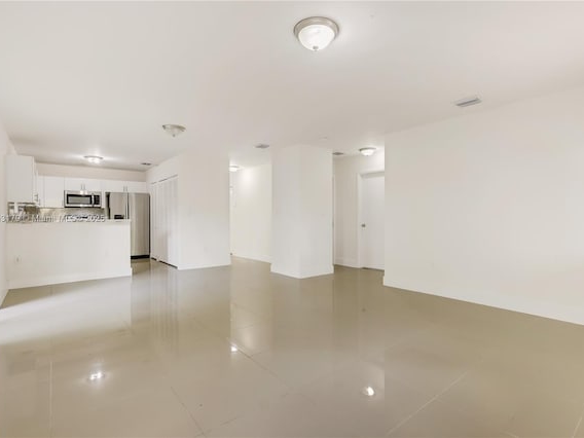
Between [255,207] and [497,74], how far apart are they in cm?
647

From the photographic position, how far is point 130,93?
11.2 ft

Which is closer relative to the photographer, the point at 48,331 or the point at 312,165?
the point at 48,331

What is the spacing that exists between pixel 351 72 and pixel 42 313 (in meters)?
4.53

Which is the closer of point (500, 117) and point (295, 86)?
point (295, 86)

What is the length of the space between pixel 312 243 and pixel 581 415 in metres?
4.43

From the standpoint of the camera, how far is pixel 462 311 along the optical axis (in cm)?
368

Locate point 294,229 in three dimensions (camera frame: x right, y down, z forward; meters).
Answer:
(0.06, 0.21, 5.87)

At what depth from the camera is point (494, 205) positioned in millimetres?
3835

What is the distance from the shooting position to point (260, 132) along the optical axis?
4896 mm

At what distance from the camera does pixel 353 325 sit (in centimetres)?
322

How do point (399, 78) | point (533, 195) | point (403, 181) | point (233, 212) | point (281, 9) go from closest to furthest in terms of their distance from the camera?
point (281, 9) < point (399, 78) < point (533, 195) < point (403, 181) < point (233, 212)

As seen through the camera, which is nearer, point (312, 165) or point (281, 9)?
point (281, 9)

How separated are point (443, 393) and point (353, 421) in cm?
70

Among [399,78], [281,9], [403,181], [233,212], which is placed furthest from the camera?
[233,212]

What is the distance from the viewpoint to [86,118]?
171 inches

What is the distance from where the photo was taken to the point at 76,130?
4.89 meters

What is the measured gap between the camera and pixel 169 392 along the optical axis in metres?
2.05

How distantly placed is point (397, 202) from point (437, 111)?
1.54 meters

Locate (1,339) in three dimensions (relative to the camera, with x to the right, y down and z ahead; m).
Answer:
(-2.77, 1.16, 2.97)

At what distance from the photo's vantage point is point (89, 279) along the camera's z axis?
5776 mm

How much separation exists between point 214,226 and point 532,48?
6184 millimetres

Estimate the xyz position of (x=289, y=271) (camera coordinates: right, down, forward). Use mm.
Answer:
(-43, 1055, 5978)
